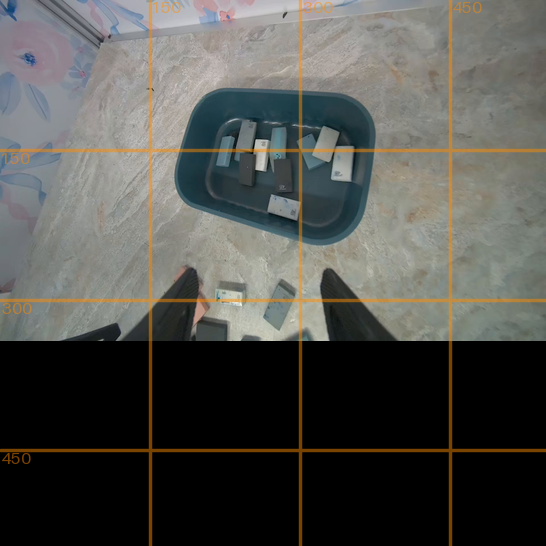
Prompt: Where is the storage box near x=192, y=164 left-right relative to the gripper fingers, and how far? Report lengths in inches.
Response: 4.2 inches left

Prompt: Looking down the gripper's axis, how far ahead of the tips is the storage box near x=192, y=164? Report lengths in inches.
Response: 8.0 inches

